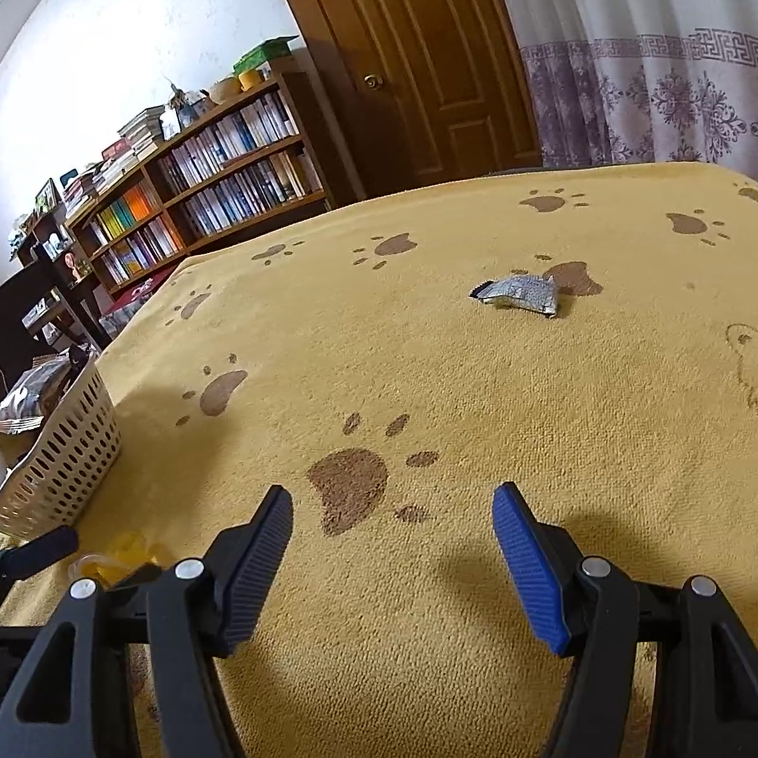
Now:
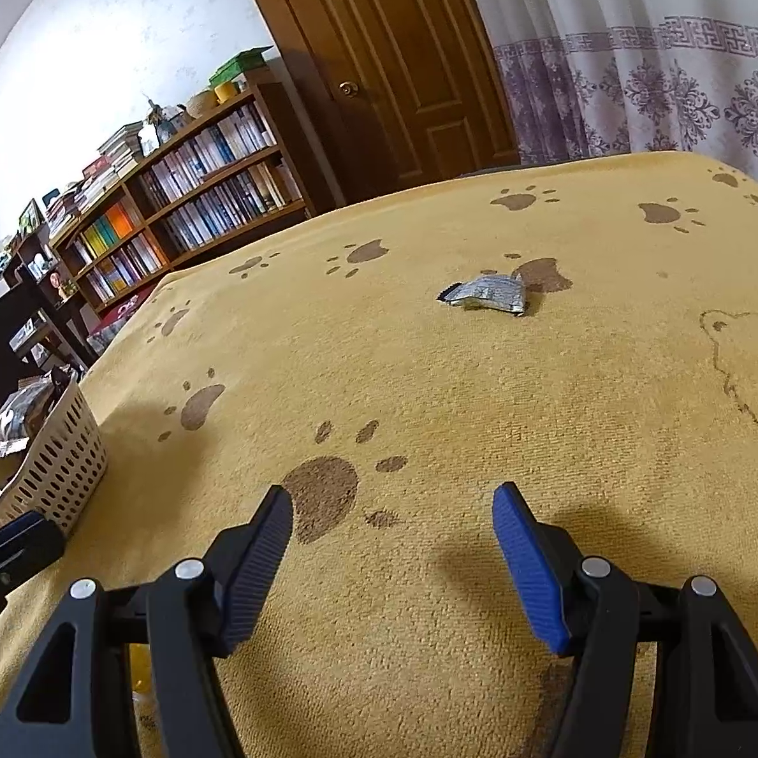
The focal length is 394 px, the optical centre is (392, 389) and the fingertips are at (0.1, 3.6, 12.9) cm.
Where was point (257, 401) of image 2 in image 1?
[279, 390]
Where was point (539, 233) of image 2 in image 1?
[568, 236]
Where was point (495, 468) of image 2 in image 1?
[527, 468]
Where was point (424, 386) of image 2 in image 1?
[455, 383]
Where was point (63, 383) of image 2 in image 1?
[81, 362]
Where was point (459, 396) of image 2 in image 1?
[491, 395]
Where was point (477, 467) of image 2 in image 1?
[509, 466]
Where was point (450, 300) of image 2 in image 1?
[482, 297]
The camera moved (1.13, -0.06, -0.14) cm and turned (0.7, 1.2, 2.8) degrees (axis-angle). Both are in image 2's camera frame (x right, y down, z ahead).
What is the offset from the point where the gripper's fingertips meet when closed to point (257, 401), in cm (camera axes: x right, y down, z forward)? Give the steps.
In image 1: (279, 390)
Lens distortion: too large to triangulate
Depth by eye ≈ 23.9 cm
Right of the camera ≈ -8.6 cm
Down from the camera ≈ 0.8 cm
From the fingertips = (right, down, depth) - fingertips = (-8.6, 0.8, 23.9) - (0.1, 3.6, 12.9) = (-8.7, -2.8, 11.0) cm
Between the fingers? no
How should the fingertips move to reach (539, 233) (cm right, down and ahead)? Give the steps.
In image 1: (568, 236)
Lens distortion: too large to triangulate
Depth by eye ≈ 26.7 cm
Right of the camera ≈ 11.1 cm
Down from the camera ≈ -11.8 cm
From the fingertips = (right, down, depth) - fingertips = (11.1, -11.8, 26.7) - (0.1, 3.6, 12.9) = (11.0, -15.4, 13.8) cm
Between the fingers? no
